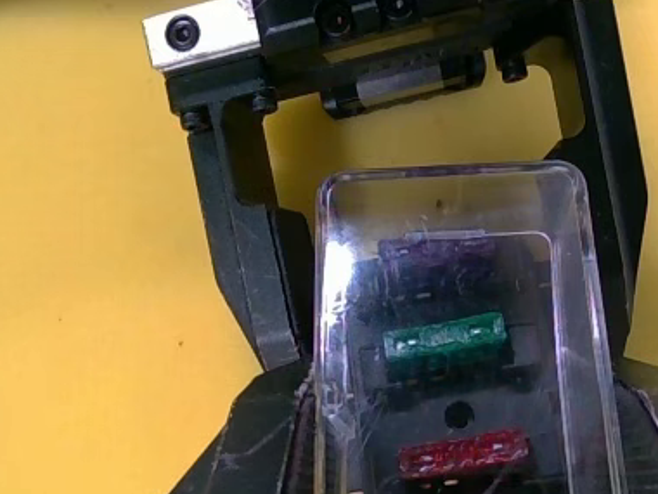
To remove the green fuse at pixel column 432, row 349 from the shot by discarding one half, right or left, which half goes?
right

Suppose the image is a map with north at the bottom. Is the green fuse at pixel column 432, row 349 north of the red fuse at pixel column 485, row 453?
no

